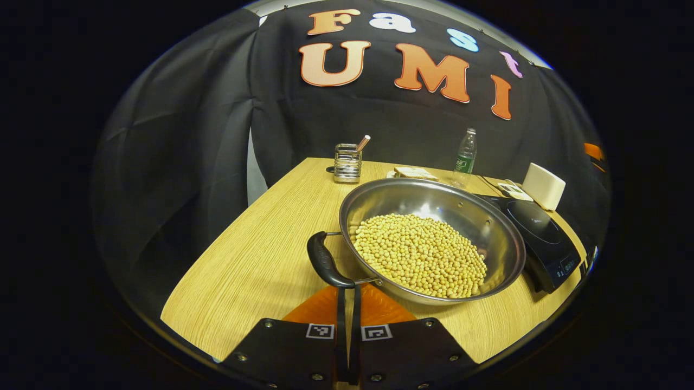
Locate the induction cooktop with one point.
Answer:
(542, 238)

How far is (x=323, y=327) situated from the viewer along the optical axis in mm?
71

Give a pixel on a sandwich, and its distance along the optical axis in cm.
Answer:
(415, 173), 49.3 cm

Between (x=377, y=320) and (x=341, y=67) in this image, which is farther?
(x=341, y=67)

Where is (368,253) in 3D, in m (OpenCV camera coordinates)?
(0.032, 0.089, 0.234)

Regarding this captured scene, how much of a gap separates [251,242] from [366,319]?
0.239 meters

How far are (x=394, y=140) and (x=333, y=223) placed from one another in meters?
0.558

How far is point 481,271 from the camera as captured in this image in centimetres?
18.0

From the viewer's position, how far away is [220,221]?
0.624 m

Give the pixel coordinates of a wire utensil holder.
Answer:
[347,162]

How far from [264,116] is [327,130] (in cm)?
31.6

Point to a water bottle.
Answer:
(465, 157)

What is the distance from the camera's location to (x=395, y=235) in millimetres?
271

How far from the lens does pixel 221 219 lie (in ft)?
2.045

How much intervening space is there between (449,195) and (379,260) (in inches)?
8.87

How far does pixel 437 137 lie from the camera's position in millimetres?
651

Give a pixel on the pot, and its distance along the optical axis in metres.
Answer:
[477, 216], 0.271 metres

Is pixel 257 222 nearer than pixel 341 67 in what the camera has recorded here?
Yes

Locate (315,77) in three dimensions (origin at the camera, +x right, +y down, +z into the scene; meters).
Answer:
(-0.136, -0.603, 0.579)

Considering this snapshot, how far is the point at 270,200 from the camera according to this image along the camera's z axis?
0.378 metres

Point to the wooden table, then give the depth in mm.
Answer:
[255,265], 209 mm

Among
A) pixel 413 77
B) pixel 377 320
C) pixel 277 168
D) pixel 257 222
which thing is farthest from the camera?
pixel 277 168

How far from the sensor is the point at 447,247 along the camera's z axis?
0.241m
